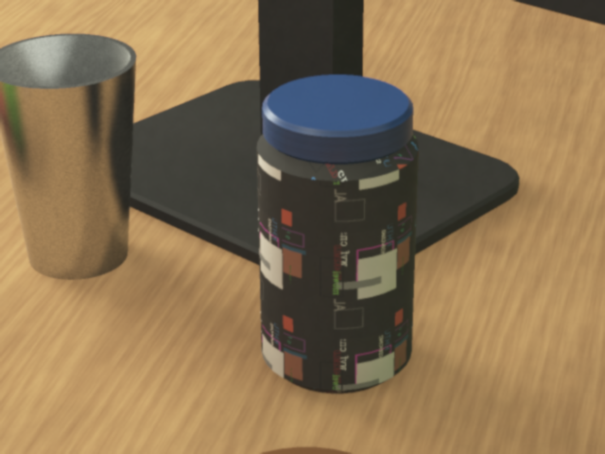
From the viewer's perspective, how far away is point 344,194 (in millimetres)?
595

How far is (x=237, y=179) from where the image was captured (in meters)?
0.814

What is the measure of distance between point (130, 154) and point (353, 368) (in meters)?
0.172

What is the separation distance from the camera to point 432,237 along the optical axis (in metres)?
0.761

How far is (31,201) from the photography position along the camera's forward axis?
717 millimetres

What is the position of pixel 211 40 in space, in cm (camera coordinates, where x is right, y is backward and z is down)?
(-6.4, -103.2, -13.1)

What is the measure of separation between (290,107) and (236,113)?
0.289 metres

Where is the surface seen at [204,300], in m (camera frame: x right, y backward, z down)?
(-0.048, -0.719, 0.036)

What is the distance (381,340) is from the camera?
2.079 feet

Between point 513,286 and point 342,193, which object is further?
point 513,286

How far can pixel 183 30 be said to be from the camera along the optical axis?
104.9 centimetres

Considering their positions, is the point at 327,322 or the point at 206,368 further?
the point at 206,368

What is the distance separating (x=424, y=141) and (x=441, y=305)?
0.554ft

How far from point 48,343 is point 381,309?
6.44 inches

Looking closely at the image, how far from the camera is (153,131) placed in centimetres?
87.1

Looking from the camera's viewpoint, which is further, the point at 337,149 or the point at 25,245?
the point at 25,245

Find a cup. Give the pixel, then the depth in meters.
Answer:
(70, 148), 0.696 meters

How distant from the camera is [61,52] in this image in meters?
0.741
